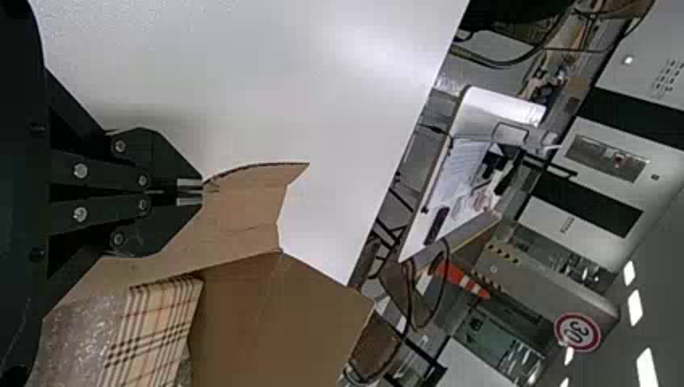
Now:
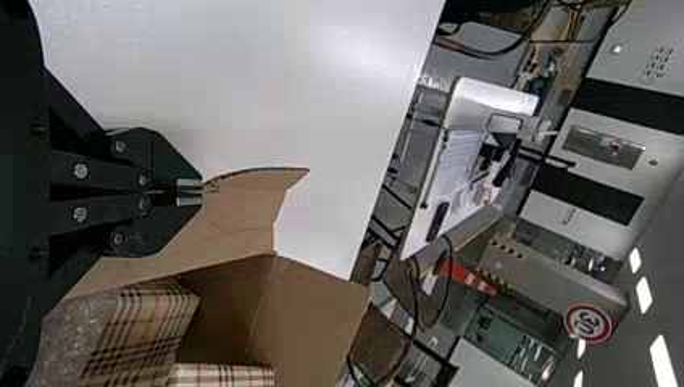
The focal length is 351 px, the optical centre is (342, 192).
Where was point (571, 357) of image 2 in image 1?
[559, 364]
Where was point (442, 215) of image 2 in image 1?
[442, 219]
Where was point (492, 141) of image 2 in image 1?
[497, 149]
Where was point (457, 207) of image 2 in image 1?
[457, 212]
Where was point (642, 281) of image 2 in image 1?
[634, 294]
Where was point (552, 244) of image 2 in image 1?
[548, 251]
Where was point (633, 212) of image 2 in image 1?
[631, 224]
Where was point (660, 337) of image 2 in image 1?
[647, 351]
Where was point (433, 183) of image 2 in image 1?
[435, 188]
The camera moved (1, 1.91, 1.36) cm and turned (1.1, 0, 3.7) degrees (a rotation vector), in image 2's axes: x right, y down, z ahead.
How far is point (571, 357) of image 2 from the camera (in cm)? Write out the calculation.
Match in image 1: (559, 364)
Lens distortion: small
With the camera's turn undone = (559, 364) rotated by (-1.1, 0, -3.7) degrees = (572, 358)
Disparity in x = 572 - 571 = 1 px, too small to triangulate
Depth: about 743.2 cm
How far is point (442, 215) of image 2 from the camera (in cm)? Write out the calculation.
Match in image 1: (442, 219)
Lens distortion: small
With the camera's turn undone = (442, 219) rotated by (-1.1, 0, -3.7) degrees = (444, 219)
Disparity in y = 219 - 215 = 4 px, too small to triangulate
Depth: about 126.9 cm
